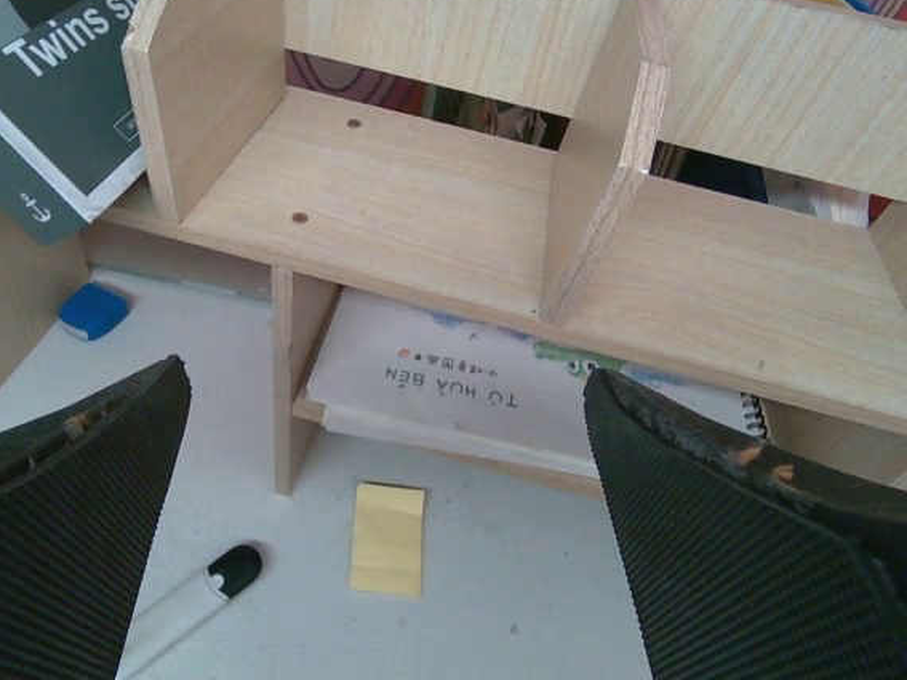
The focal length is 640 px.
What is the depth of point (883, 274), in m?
0.35
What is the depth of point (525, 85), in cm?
35.4
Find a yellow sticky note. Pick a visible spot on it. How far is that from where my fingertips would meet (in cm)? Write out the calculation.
Where the fingertips would meet: pixel (386, 376), depth ≈ 14.9 cm
Yellow sticky note: pixel (391, 541), depth ≈ 46.1 cm
Ahead = object depth − fingertip depth = 46.1 − 14.9 = 31.2 cm
Right of the fingertips ≈ 0.0 cm
Down from the fingertips ≈ 15.7 cm
Distance = √(ahead² + right² + down²) = √(31.2² + 0.0² + 15.7²) = 34.9 cm
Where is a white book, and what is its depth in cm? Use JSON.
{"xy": [475, 376], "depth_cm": 40.4}
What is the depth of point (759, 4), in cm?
29.8
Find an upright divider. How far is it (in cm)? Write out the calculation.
Position in the image: (603, 152)
Opposite edges: (541, 315), (660, 18)
Span in the image = √((660 − 541)² + (315 − 18)²) = 320 px
Physical span ≈ 13.3 cm
Distance = focal length × physical span ÷ span in the image = 640 × 13.3 ÷ 320 = 26.6 cm
